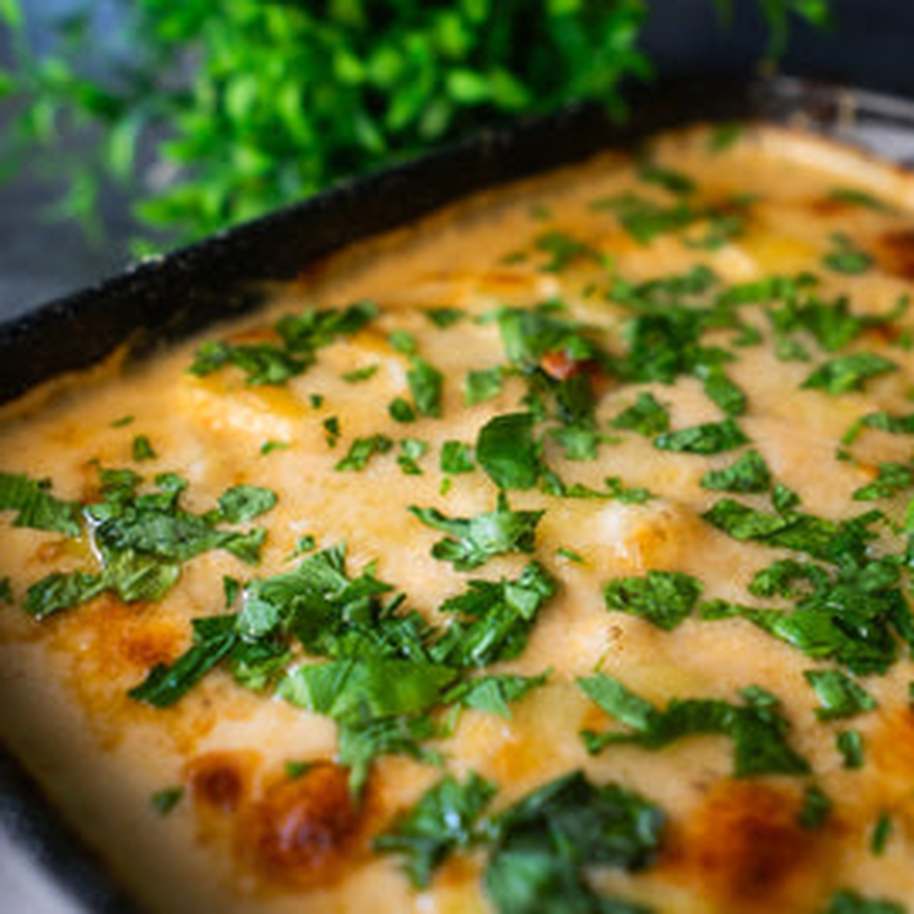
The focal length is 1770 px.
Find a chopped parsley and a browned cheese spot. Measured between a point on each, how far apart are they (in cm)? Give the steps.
Chopped parsley: at (699, 719), depth: about 23.4 cm
Browned cheese spot: at (306, 827), depth: about 22.2 cm
Difference across the image: about 5.2 cm
Depth difference = 23.4 - 22.2 = 1.2 cm
Distance = sqrt(difference across the image^2 + depth difference^2) = sqrt(5.2^2 + 1.2^2) = 5.3 cm
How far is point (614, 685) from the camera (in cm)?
23.9
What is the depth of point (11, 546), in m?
0.26
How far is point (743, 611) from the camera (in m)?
0.25
